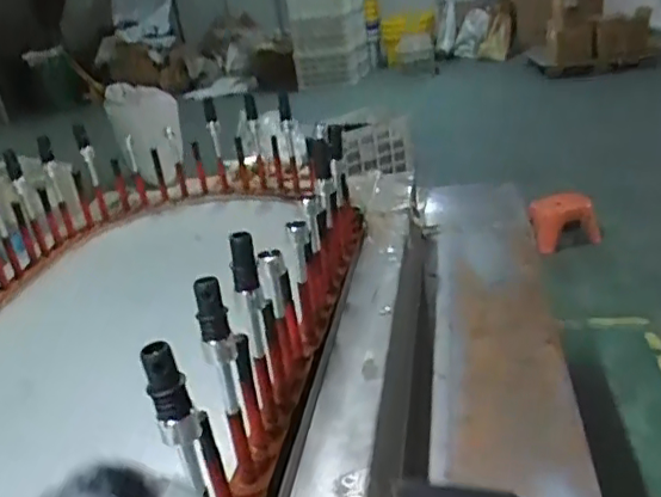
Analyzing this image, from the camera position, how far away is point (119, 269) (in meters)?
1.611

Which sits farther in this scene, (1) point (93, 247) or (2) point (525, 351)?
(1) point (93, 247)

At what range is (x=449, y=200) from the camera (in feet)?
8.502

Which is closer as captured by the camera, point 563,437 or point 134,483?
point 134,483

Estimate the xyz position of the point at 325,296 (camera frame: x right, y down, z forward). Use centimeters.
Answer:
(-0.9, 8.5, 116.5)

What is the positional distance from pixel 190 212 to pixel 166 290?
253 mm

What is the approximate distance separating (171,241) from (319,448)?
97.2cm

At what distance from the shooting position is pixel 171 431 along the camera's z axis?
0.559 meters

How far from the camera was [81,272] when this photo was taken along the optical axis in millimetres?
1575

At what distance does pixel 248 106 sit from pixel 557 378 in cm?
110.6

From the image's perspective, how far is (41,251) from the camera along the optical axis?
1.533 metres

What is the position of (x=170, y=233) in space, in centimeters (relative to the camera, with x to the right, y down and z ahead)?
(-40.6, -3.8, 168.3)

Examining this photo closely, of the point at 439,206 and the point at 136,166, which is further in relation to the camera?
the point at 439,206

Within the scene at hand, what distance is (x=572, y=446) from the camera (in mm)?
1070

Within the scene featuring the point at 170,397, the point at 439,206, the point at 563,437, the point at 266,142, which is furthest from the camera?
the point at 439,206

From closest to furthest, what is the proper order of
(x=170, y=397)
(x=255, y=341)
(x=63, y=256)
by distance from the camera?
(x=170, y=397), (x=255, y=341), (x=63, y=256)

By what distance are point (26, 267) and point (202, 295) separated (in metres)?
0.991

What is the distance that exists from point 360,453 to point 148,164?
142.7cm

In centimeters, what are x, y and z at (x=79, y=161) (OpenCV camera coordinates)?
(-65.0, -22.4, 172.0)

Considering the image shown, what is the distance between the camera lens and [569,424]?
1.106m

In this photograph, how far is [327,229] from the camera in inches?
47.77

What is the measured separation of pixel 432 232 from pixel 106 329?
1.053 m

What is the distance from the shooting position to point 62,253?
5.157ft
